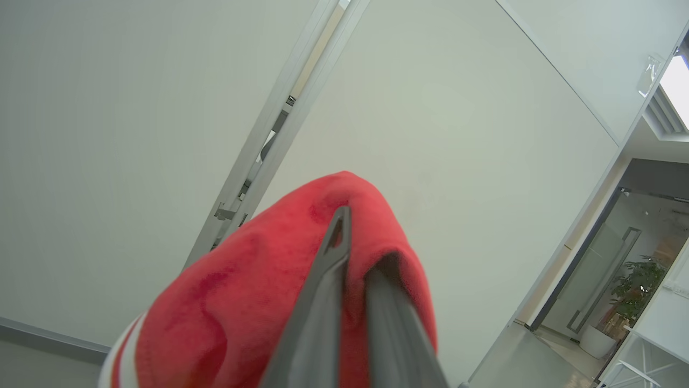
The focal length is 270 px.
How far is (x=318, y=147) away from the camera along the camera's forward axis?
1.996 ft

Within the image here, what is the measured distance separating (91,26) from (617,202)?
465.6 centimetres

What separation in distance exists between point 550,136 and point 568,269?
3.541 meters

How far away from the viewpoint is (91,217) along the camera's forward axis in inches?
20.55

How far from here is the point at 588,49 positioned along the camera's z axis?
2.439ft

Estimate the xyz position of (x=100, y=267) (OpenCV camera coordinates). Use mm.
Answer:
(-521, 161, 548)

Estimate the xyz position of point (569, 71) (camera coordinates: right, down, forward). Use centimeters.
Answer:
(66.1, -35.1, 74.4)

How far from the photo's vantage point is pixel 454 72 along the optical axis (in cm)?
65.1

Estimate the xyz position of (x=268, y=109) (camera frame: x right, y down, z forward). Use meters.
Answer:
(-0.161, -0.178, 0.568)

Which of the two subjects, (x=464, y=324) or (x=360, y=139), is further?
(x=464, y=324)

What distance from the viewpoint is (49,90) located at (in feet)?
1.488

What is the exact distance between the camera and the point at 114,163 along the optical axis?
51.2cm

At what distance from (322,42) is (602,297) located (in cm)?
479.9

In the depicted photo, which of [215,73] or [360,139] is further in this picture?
[360,139]

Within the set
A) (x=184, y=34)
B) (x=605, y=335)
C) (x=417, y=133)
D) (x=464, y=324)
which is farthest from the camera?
(x=605, y=335)

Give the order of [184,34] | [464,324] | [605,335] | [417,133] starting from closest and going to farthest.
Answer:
1. [184,34]
2. [417,133]
3. [464,324]
4. [605,335]

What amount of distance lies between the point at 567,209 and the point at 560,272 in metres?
3.287

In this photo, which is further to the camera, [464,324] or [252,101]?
[464,324]

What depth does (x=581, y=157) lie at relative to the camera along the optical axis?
83.6 centimetres

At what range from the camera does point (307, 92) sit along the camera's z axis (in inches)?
22.66

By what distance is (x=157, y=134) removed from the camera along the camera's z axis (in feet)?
1.709

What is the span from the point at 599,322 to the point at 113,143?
507.2 cm

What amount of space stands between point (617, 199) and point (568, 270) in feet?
3.457
